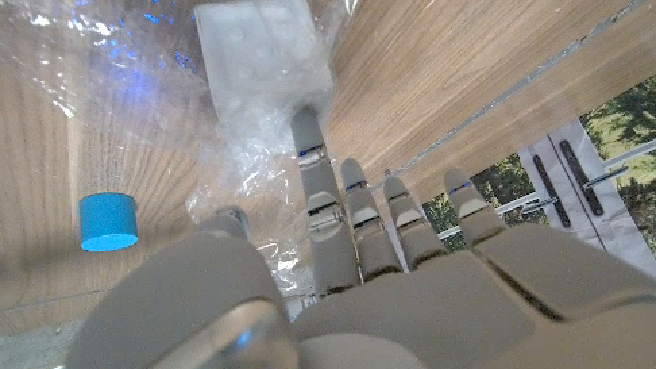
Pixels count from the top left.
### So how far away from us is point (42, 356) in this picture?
60.4 cm

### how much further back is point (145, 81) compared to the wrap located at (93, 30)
3.2 cm

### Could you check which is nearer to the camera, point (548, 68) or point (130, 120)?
point (130, 120)

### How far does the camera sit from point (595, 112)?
46.0 cm

